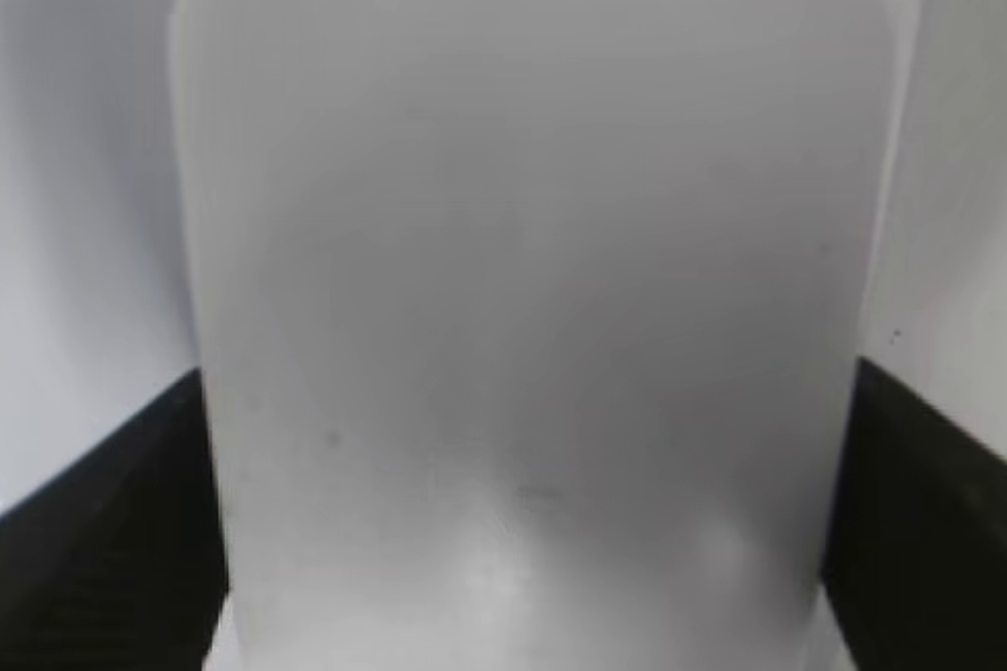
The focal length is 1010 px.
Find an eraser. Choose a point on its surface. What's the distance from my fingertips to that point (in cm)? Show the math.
Where the fingertips would meet: at (526, 431), depth: about 12.1 cm
Eraser: at (532, 299), depth: about 9.4 cm
Forward = object depth - fingertip depth = 9.4 - 12.1 = -2.7 cm
Right of the fingertips: about 0.1 cm
Down from the fingertips: about -1.8 cm
Total distance = sqrt(forward^2 + right^2 + down^2) = sqrt((-2.7)^2 + 0.1^2 + (-1.8)^2) = 3.2 cm
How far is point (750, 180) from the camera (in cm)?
9.2
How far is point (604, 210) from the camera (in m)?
0.092
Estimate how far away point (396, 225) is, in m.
0.092
